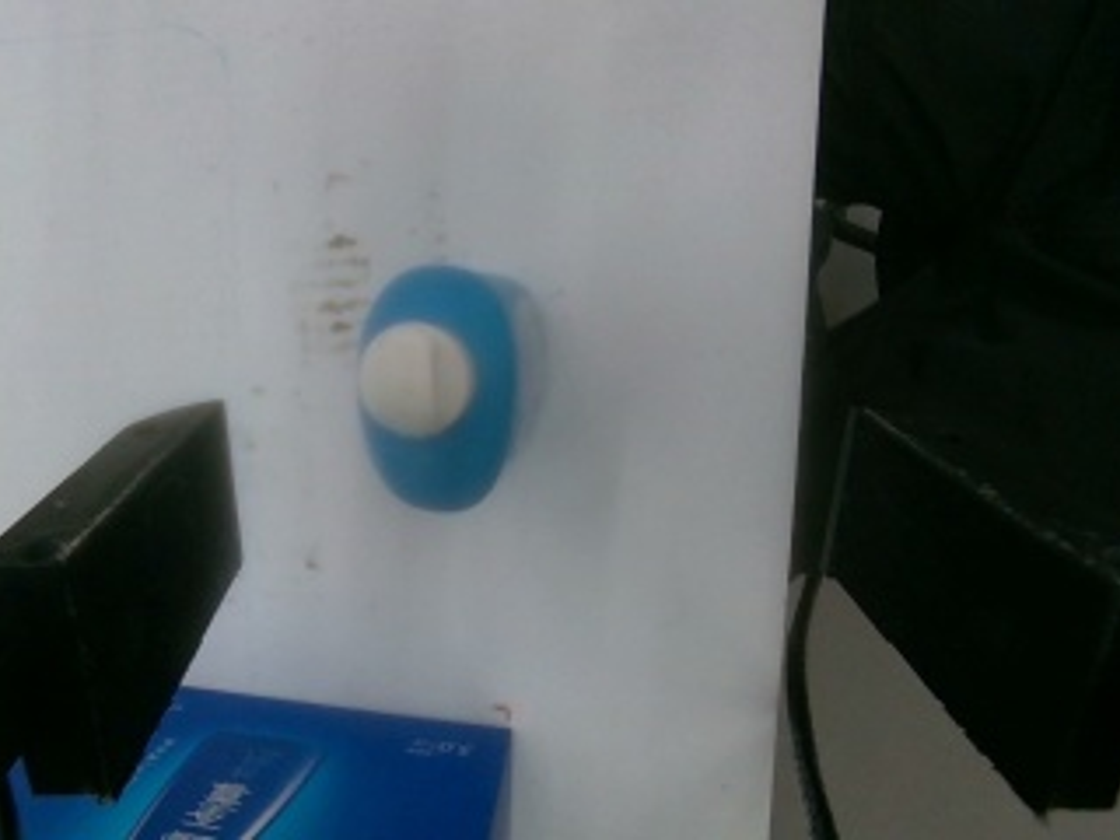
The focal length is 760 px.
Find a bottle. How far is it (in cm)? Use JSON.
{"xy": [460, 386], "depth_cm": 21.6}
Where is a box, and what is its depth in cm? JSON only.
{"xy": [288, 771], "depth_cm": 37.8}
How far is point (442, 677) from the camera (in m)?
0.430
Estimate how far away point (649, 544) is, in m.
0.400
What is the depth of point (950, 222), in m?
0.482
